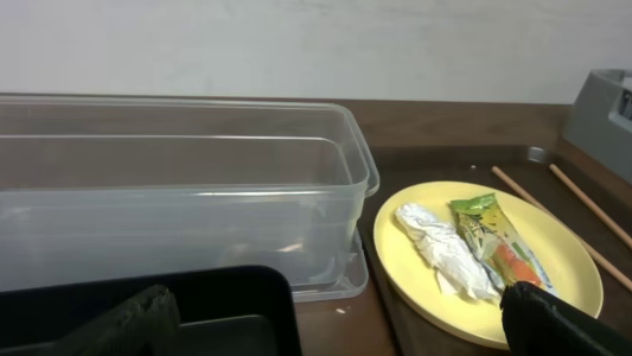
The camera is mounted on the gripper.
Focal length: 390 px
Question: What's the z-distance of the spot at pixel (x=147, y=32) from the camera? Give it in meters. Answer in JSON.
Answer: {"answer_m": 0.524}

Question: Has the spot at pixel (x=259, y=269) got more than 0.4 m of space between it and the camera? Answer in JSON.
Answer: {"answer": false}

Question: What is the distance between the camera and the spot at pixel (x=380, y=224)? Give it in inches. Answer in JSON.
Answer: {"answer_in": 13.2}

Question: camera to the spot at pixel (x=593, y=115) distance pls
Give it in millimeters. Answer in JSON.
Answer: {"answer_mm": 500}

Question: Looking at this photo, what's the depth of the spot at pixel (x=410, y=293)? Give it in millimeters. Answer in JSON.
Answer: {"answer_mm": 289}

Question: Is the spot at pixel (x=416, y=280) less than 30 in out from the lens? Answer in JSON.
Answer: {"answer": true}

